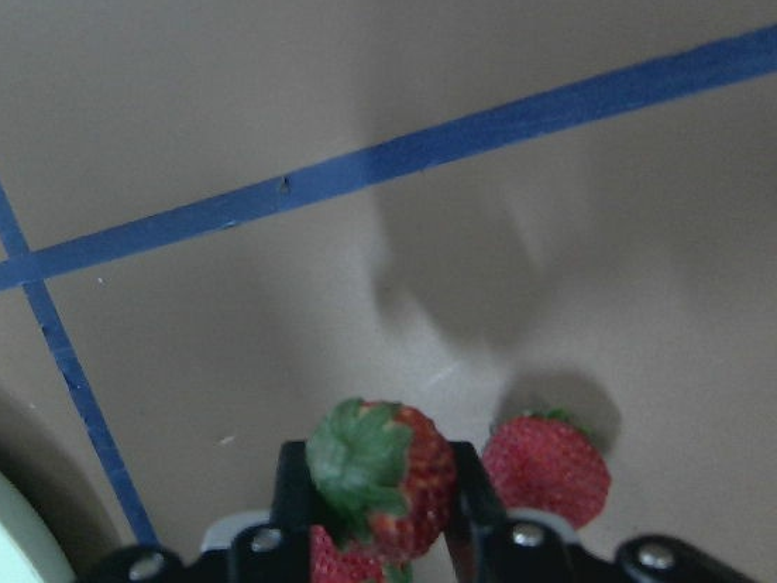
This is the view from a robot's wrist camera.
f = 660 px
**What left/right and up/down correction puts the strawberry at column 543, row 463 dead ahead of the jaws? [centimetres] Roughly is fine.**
4 centimetres right and 0 centimetres up to line up with the strawberry at column 543, row 463.

